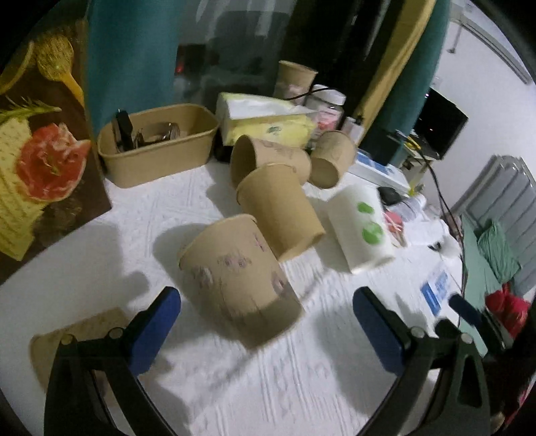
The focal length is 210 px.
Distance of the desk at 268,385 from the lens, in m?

0.133m

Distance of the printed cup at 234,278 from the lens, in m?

0.123m

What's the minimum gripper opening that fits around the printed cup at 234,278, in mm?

59mm

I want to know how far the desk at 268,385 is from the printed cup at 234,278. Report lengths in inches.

3.9in

